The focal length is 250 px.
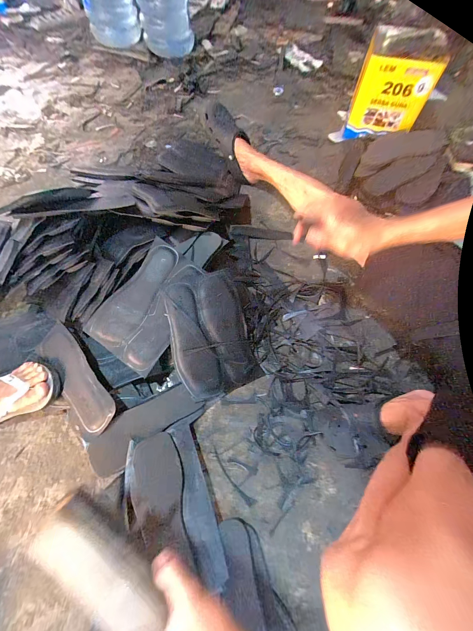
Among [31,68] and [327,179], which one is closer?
[327,179]

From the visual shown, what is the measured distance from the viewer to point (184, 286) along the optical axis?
1.907 ft

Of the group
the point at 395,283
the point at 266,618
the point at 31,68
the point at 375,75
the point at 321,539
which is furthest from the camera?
the point at 31,68

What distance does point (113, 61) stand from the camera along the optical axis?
1.253m

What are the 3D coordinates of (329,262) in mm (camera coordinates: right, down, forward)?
(280, -161, 739)

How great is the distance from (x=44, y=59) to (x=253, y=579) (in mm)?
2290

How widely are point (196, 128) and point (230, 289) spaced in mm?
969

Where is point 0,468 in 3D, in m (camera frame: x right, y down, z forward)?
(-0.507, 0.328, 0.526)

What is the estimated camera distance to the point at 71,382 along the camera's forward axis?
1.766ft

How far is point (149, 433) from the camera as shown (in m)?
0.512

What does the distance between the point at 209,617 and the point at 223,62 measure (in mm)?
1994

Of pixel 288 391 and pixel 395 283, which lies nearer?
pixel 288 391

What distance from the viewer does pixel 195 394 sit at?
1.849 feet

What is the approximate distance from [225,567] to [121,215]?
2.458 ft

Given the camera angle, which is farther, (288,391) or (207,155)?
(207,155)

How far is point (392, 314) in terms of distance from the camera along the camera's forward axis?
2.060 ft

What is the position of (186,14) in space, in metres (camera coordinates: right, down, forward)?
(-0.238, -1.419, 1.157)

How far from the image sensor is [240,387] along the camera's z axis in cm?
59.4

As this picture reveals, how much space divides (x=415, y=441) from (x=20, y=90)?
187.8 centimetres

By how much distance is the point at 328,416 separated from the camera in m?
0.555

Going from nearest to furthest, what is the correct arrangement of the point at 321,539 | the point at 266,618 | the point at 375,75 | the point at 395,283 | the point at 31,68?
the point at 266,618 → the point at 321,539 → the point at 395,283 → the point at 375,75 → the point at 31,68

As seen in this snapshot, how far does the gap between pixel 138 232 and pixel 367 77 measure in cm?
96.2

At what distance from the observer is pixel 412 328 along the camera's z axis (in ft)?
1.963
